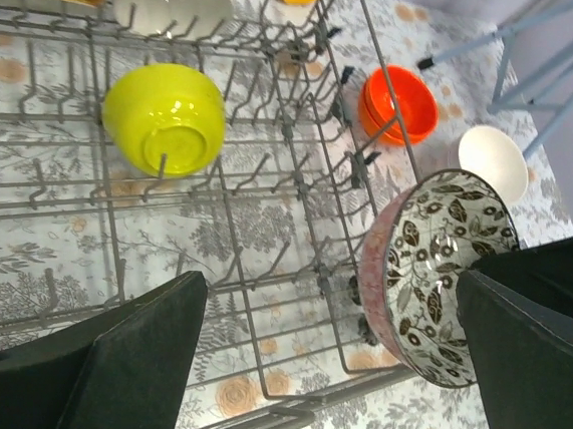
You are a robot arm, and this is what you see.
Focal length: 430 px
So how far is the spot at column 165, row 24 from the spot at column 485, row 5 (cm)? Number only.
65
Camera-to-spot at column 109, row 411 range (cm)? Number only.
9
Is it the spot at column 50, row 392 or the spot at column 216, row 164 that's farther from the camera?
spot at column 216, row 164
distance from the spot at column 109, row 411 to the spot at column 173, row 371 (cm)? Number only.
3
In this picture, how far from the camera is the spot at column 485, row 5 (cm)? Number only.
81
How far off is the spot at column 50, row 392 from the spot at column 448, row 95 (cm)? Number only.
75
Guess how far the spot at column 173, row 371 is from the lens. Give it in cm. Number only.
12
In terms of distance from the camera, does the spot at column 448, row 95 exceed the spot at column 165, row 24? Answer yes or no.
yes
